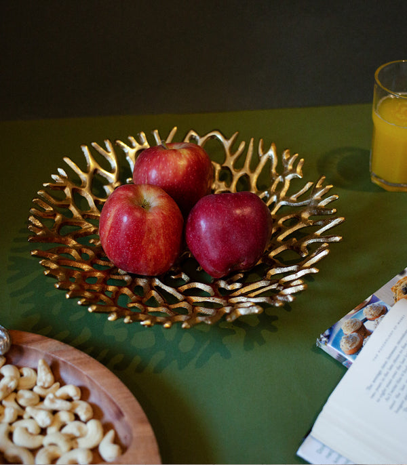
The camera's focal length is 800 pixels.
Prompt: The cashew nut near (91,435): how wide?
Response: 12 mm

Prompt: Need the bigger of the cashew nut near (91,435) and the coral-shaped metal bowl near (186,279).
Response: The bigger one is the coral-shaped metal bowl.

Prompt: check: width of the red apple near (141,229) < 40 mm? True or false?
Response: False

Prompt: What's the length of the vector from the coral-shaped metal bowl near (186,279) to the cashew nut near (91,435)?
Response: I get 172 mm.

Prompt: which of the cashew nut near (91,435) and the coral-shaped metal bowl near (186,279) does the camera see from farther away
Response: The coral-shaped metal bowl is deeper.

